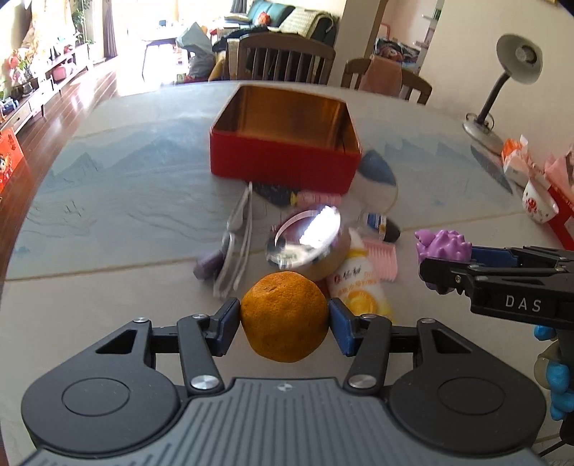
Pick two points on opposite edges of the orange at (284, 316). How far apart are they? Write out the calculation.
Real span: about 4.4 cm
Edges: (245, 332), (326, 301)
Apparent span = sqrt((326 - 245)^2 + (332 - 301)^2) = 87 px
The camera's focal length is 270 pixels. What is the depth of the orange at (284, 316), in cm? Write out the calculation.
Depth = focal length * real span / apparent span = 270 * 4.4 / 87 = 13.7 cm
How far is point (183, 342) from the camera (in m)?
0.081
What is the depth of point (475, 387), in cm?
4.8
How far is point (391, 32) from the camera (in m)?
3.590
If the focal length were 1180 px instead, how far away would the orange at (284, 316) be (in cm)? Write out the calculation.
Depth = focal length * real span / apparent span = 1180 * 4.4 / 87 = 59.7 cm
